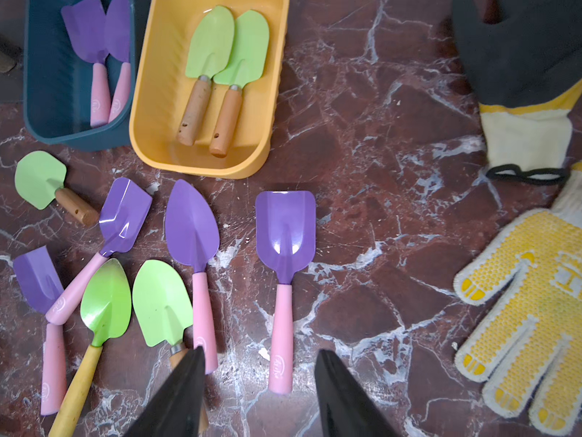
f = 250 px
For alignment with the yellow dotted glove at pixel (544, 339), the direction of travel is right.
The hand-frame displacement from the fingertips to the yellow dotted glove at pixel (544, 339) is 0.268 m right, 0.109 m down and 0.100 m forward.
